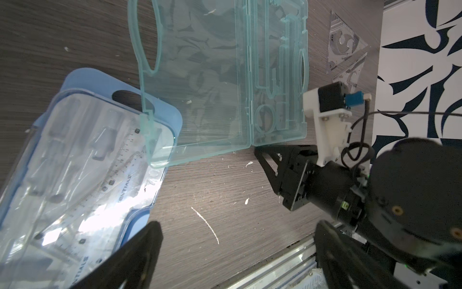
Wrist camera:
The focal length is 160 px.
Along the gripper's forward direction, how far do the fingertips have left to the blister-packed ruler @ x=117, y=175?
6 cm.
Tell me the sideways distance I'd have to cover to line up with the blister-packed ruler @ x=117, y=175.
Left 11 cm.
